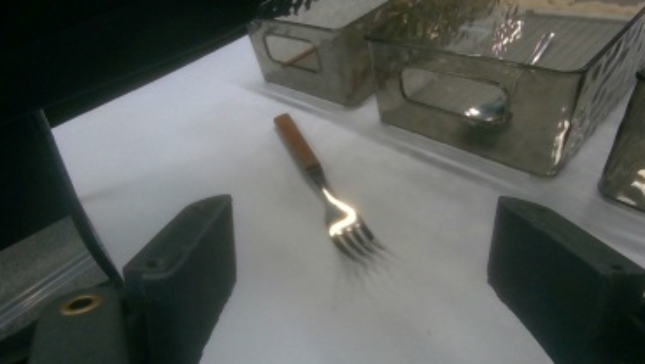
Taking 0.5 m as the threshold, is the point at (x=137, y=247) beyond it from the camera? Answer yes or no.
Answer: no
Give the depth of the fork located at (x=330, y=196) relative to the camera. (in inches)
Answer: about 10.8 in
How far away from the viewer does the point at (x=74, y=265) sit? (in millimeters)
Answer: about 1225 mm
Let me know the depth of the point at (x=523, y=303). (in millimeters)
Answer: about 88 mm
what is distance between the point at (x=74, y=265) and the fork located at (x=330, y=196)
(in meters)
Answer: about 1.272 m
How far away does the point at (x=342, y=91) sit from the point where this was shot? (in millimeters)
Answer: about 358 mm
